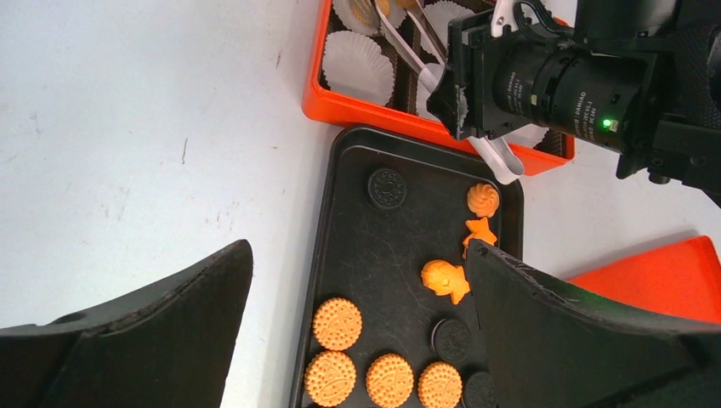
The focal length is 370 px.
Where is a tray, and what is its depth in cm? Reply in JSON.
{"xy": [387, 246], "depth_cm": 39.0}
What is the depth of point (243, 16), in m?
0.39
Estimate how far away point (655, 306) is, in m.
0.50
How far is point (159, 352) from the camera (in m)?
0.08
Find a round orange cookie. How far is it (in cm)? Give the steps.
Position in the image: (337, 323)
Opposite edges: (333, 350), (341, 297)
Apparent size = sqrt((341 - 333)**2 + (350 - 297)**2) = 54 px
True size ~ 4.9 cm
Distance from the camera = focal length * true size / apparent size = 370 * 4.9 / 54 = 33.6 cm
